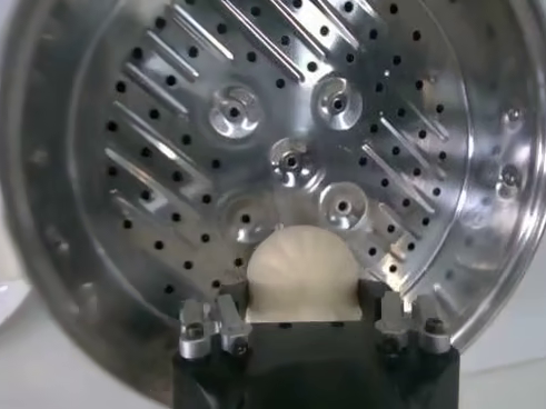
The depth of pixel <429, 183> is 0.272 meters.
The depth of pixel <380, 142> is 0.262 meters.
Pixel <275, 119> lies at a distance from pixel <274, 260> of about 0.093 meters.
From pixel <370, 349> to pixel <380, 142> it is 0.161 meters.
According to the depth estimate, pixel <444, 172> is 0.272 meters from the camera.
